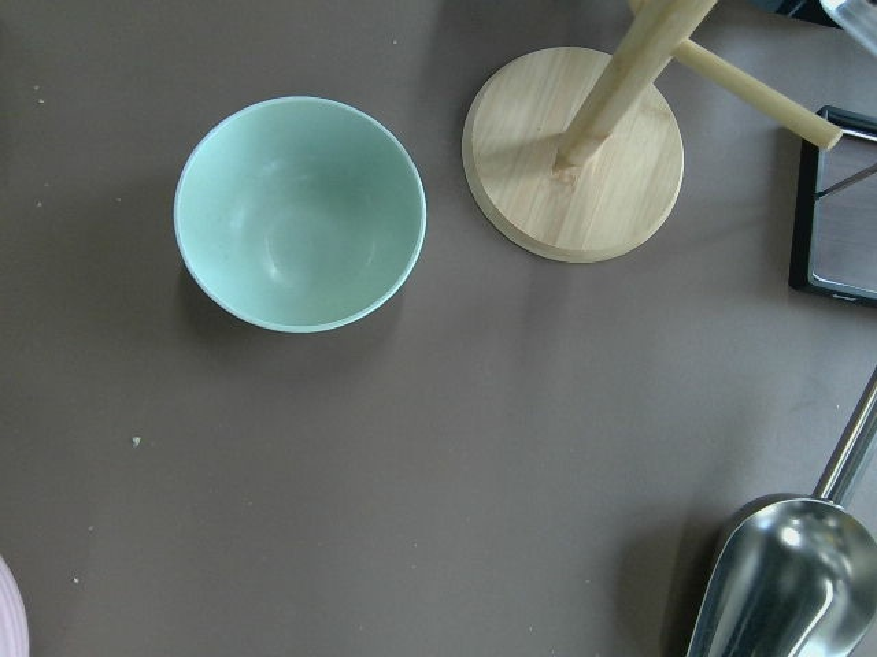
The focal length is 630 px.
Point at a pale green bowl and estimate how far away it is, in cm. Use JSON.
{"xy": [299, 205], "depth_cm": 39.2}
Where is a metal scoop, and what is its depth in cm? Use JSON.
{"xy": [792, 581], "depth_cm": 37.1}
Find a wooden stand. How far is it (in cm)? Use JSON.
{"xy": [573, 143], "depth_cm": 39.3}
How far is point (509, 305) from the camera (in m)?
0.407
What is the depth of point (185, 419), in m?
0.373
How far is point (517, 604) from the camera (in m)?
0.375
